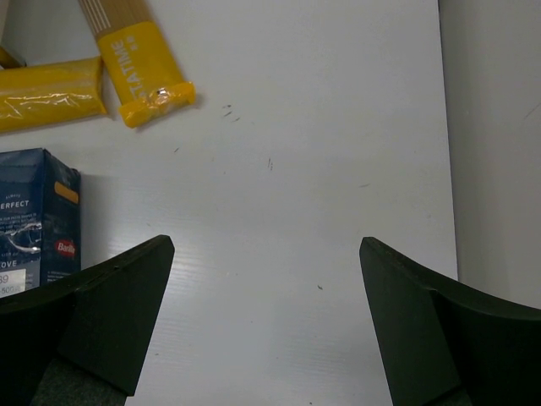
how much further back is the spot at (346, 308) compared to the spot at (414, 270)
0.269 m

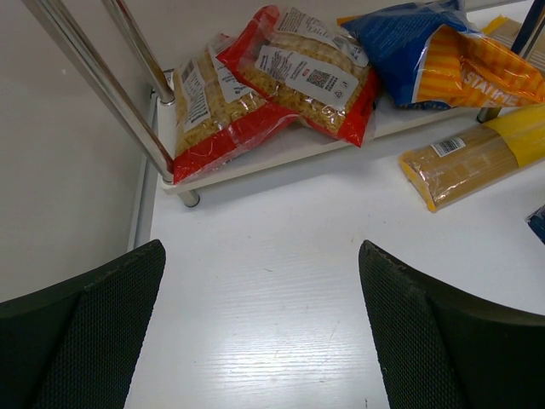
how much further back is the spot at (166, 292) compared to the spot at (2, 220)
0.117 m

